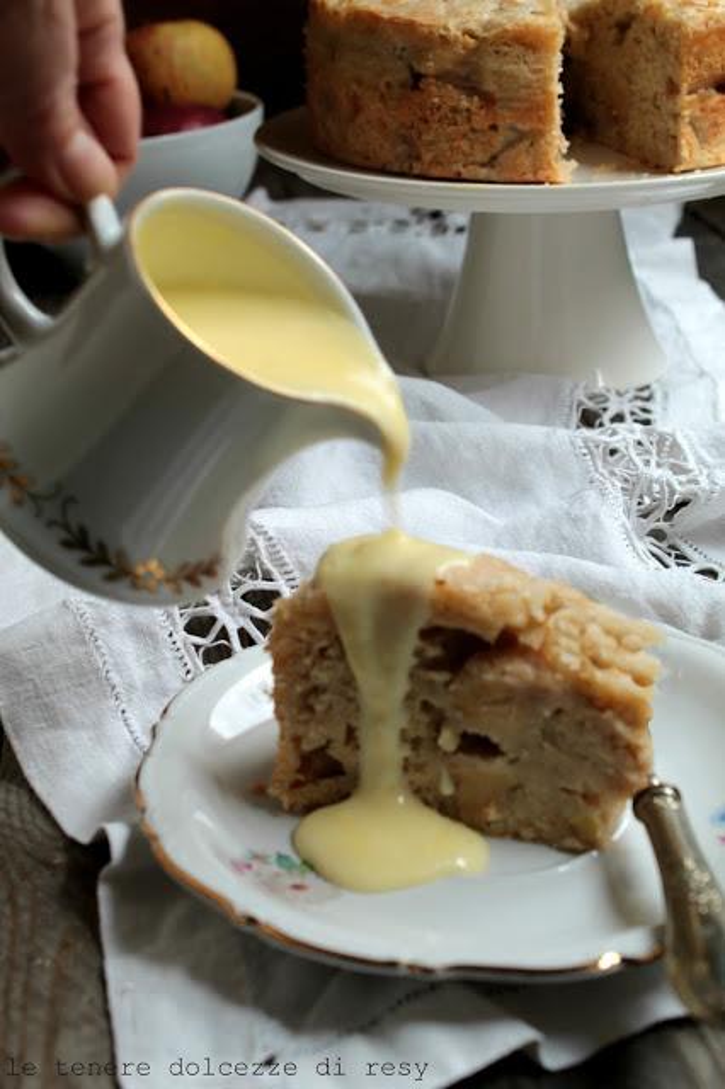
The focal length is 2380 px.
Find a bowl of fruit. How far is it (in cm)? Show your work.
Location: (189, 113)
Edge pixels: (179, 19), (199, 188)
Apparent span = sqrt((199 - 179)^2 + (188 - 19)^2) = 170 px
Actual span ≈ 8.1 cm
Depth = focal length * actual span / apparent span = 2380 * 8.1 / 170 = 113.4 cm
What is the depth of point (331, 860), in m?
0.685
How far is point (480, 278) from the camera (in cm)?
102.9
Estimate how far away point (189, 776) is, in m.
0.707
